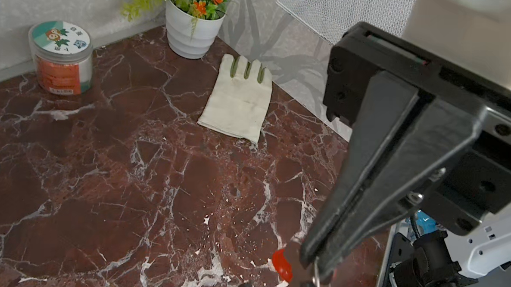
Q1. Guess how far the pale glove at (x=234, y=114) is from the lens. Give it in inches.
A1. Depth: 25.1 in.

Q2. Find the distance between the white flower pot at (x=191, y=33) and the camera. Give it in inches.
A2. I'd estimate 24.6 in.

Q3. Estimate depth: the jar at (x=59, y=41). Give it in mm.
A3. Around 460 mm.

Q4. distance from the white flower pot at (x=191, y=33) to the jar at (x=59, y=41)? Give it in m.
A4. It's about 0.238 m.

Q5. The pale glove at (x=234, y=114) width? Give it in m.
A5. About 0.131 m, judging by the image.

